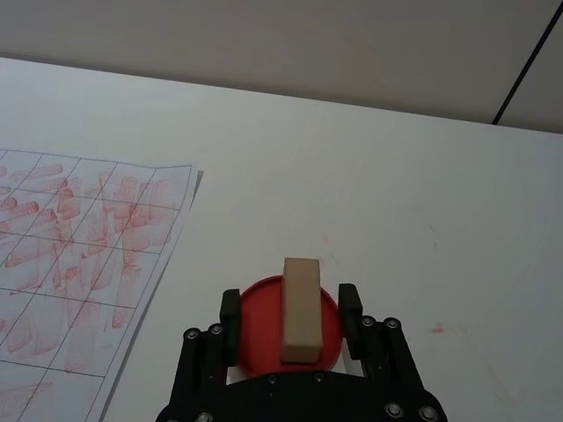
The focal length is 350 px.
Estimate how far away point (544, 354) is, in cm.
20.0
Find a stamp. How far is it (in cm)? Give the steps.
Position in the image: (301, 309)
Opposite edges: (301, 362), (304, 258)
Size in the image = √((304 - 301)² + (362 - 258)²) = 104 px
Real size ≈ 4.7 cm
Depth = focal length × real size / size in the image = 350 × 4.7 / 104 = 15.8 cm
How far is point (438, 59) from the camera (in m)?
0.289
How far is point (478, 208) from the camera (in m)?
0.258
